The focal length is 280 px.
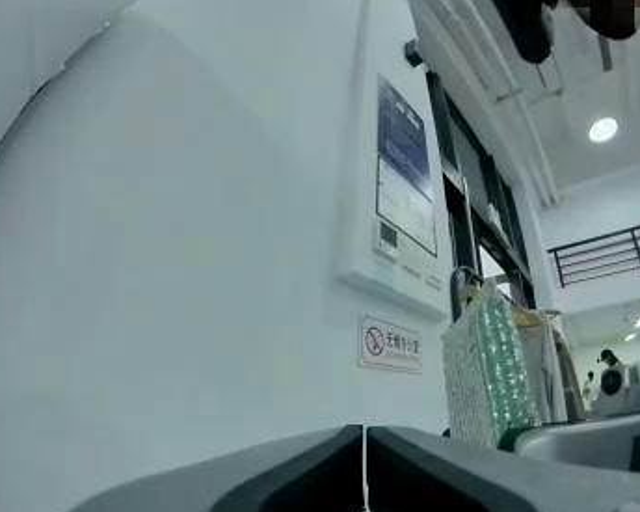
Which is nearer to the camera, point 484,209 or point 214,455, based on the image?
point 214,455

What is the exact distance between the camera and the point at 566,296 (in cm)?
427.4

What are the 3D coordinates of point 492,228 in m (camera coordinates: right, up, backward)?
(1.703, 0.319, -2.496)

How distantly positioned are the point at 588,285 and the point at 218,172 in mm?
6499

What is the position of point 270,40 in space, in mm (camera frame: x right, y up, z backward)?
(-144, 571, -667)

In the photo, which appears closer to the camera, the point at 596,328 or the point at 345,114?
the point at 345,114

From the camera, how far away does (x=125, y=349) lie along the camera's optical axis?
0.31 metres

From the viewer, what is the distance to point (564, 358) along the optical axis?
3.071 feet

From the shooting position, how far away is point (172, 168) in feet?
1.36

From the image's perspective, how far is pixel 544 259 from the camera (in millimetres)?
3909

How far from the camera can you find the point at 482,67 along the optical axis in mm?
3118

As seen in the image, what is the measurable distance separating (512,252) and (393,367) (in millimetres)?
3338

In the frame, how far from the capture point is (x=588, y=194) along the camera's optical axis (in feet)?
14.62

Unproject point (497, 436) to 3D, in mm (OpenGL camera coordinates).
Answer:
(69, -71, -83)

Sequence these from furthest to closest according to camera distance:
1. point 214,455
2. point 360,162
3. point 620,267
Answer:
1. point 620,267
2. point 360,162
3. point 214,455

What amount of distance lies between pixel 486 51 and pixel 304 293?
4.24 meters

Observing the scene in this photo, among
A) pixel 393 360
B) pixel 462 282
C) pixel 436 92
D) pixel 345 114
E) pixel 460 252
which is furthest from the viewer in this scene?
pixel 436 92

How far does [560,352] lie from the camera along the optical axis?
3.100 feet

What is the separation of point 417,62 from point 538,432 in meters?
1.76

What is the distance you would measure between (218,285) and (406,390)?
50.5cm

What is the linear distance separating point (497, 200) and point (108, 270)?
4.57m

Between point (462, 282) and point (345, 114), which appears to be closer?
point (345, 114)

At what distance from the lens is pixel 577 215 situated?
14.787 ft
